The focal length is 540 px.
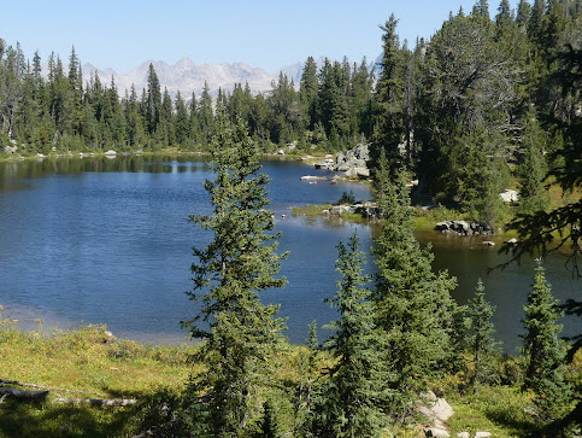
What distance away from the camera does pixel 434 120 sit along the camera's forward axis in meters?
71.7

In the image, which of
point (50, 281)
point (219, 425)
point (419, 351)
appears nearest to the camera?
point (219, 425)

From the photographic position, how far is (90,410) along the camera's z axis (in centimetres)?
2248

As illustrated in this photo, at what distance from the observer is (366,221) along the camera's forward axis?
224 ft

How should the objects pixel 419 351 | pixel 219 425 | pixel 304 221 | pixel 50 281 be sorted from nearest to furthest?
pixel 219 425, pixel 419 351, pixel 50 281, pixel 304 221

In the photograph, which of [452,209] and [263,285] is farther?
[452,209]

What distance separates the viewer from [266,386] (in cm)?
1755

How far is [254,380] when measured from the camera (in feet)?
56.3

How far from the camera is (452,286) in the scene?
1178 inches

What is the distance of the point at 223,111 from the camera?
60.3ft

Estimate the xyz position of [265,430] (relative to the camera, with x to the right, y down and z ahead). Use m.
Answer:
(-0.67, 5.54, 14.39)

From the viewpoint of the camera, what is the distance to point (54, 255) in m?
50.9

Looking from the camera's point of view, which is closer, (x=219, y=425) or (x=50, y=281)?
(x=219, y=425)

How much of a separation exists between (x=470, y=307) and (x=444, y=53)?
142 feet

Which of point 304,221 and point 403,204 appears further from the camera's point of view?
point 304,221

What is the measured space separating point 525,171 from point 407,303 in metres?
44.3

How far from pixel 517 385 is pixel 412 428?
8.96 m

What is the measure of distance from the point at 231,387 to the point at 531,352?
16791mm

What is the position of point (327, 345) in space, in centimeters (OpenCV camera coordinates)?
(103, 360, 1548)

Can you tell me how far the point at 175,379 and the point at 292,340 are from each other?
8729 mm

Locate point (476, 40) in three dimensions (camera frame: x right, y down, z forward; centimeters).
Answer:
(2371, -2280, 6748)

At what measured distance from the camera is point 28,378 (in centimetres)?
2555

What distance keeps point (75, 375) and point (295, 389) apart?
40.1 ft
